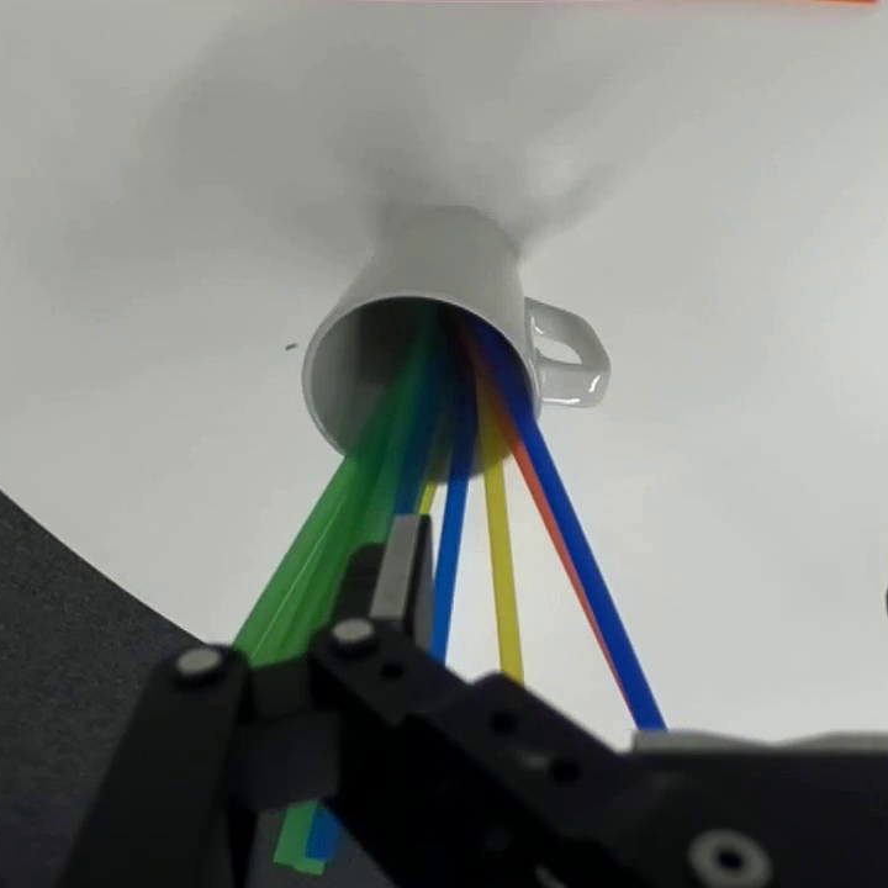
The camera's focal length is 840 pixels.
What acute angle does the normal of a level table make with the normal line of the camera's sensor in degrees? 38
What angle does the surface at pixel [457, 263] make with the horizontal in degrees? 82
